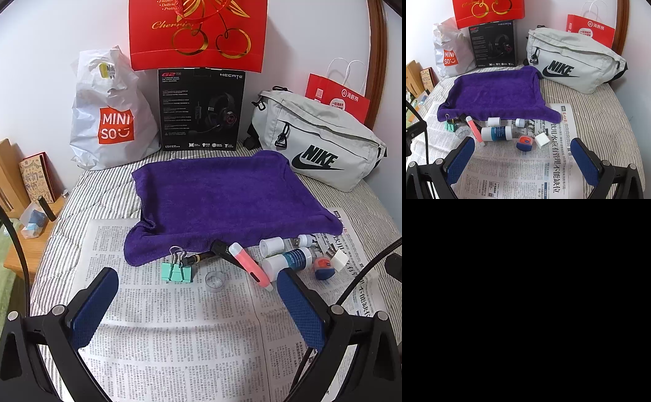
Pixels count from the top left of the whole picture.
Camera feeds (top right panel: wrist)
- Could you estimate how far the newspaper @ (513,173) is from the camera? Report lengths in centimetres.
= 20.5
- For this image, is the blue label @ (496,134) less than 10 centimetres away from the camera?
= Nope
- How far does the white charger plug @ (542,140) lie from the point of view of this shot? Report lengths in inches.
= 9.6
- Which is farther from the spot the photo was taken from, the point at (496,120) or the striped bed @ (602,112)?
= striped bed @ (602,112)
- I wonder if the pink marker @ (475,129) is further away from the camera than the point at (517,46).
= Nope
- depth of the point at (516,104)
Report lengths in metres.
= 0.351
